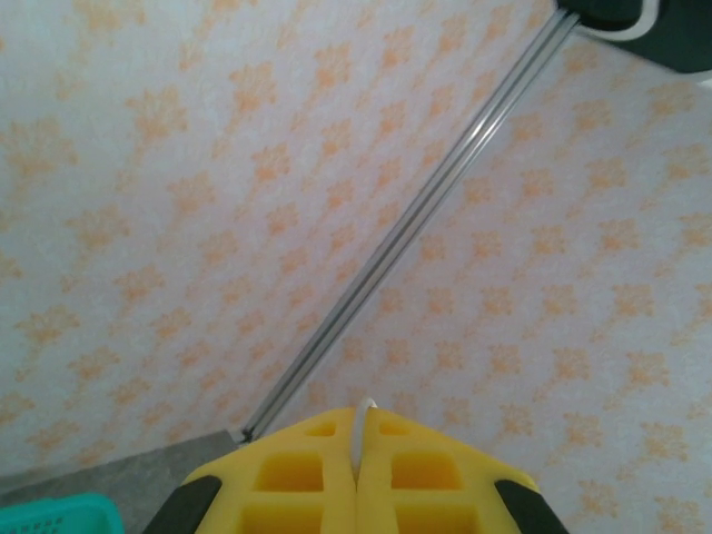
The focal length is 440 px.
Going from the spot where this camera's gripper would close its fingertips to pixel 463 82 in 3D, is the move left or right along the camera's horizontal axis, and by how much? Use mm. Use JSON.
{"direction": "right", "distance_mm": 164}

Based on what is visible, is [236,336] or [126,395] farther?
[236,336]

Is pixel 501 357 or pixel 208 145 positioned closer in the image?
pixel 208 145

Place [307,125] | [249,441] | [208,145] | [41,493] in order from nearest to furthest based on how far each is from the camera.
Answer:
[208,145] → [307,125] → [41,493] → [249,441]

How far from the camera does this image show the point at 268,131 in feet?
1.52

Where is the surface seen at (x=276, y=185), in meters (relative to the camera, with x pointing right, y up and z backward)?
(-0.089, 0.099, -0.524)

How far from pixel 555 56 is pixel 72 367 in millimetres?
814

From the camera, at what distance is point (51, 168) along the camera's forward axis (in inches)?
13.60

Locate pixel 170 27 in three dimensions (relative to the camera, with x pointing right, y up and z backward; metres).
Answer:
(-0.140, 0.187, -0.336)

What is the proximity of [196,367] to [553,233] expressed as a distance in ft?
1.92

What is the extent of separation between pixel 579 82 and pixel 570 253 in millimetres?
267

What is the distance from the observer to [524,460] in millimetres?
662

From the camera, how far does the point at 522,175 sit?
0.70 metres

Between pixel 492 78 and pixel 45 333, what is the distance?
0.69 meters

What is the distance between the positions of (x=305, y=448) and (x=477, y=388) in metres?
0.69

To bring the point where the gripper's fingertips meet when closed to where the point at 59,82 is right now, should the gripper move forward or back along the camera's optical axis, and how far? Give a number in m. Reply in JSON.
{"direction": "forward", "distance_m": 0.219}

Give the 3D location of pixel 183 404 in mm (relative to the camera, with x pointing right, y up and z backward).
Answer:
(-271, -220, -704)

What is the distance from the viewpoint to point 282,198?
545 millimetres

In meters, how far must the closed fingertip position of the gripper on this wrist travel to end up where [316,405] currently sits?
0.81

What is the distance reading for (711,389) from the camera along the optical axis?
558mm

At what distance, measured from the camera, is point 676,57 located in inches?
23.40

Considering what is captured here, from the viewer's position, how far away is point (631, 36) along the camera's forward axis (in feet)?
2.03

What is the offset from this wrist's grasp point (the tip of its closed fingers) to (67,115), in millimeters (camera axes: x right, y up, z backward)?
(-216, 151, -235)

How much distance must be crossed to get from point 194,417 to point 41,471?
0.23 meters

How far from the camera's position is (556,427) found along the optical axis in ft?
2.11

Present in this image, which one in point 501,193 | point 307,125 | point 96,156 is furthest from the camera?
point 501,193

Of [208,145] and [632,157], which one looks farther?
[632,157]
